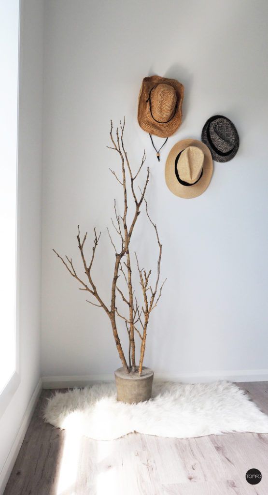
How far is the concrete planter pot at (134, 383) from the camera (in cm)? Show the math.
Opposite edges: (115, 385), (152, 385)
True size ≈ 20.9 cm
Size in pixels = 152 − 115 = 37 px
Focal length ≈ 410 px
Distance = focal length × true size / size in pixels = 410 × 20.9 / 37 = 231.6 cm
